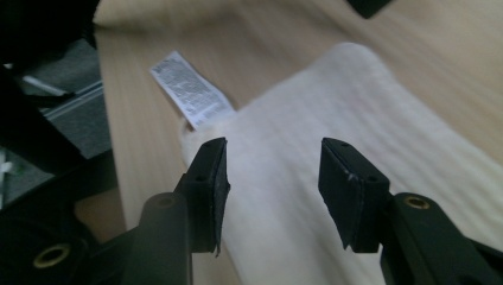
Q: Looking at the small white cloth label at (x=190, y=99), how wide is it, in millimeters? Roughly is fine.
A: Approximately 28 mm.
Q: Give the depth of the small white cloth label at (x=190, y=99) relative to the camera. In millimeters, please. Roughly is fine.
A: Roughly 188 mm from the viewpoint.
